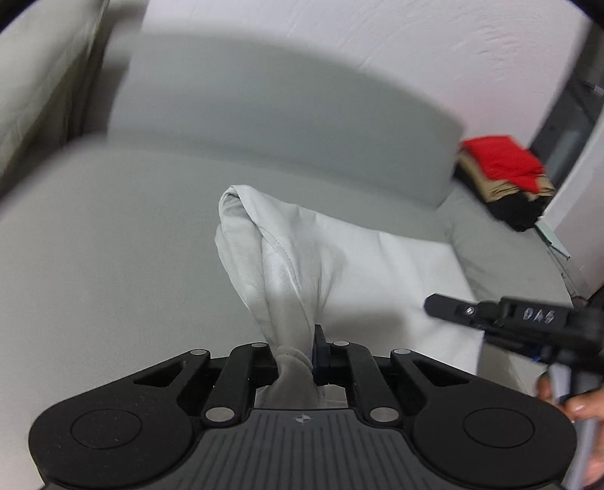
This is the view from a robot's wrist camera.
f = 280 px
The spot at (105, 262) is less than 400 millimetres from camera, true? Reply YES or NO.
YES

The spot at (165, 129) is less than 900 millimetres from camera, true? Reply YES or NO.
YES

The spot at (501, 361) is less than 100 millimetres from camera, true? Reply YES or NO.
NO

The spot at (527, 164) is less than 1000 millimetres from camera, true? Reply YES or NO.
YES

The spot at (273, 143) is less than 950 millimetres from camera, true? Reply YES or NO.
YES

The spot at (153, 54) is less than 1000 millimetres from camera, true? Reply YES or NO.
YES

